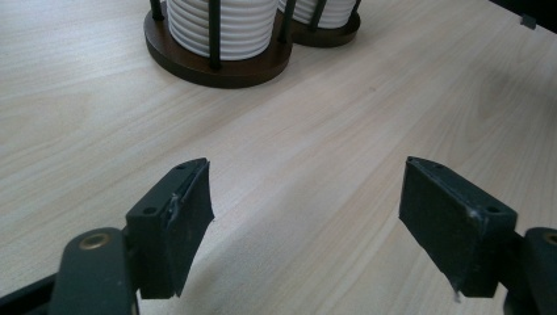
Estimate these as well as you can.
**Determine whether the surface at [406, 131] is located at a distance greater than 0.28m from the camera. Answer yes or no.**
No

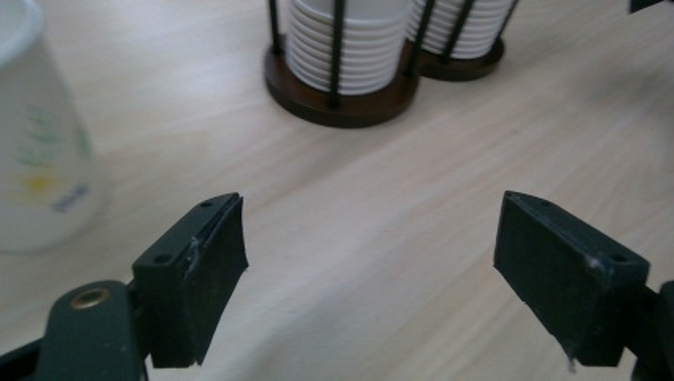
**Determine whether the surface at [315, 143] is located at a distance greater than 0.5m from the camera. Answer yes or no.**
No

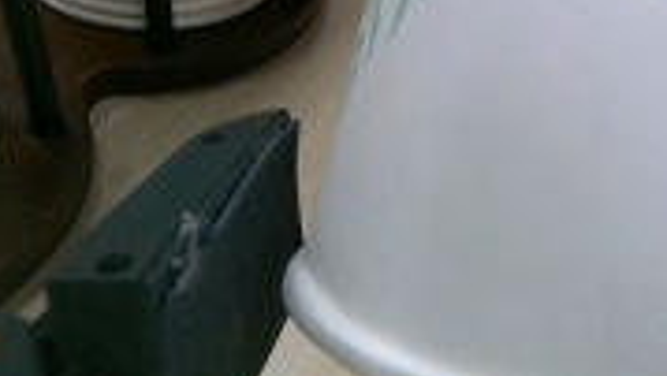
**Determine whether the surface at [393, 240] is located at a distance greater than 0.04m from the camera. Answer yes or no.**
Yes

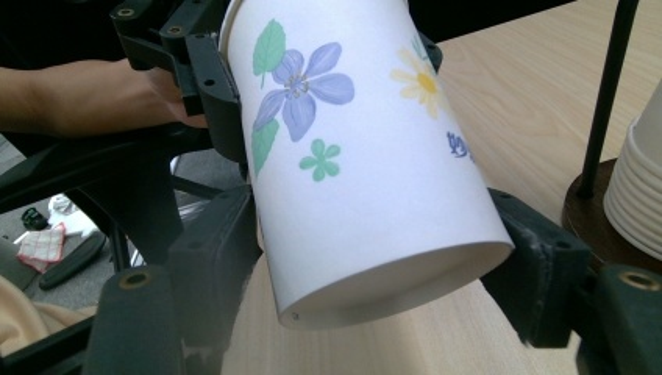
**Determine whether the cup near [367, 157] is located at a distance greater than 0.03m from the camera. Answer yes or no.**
Yes

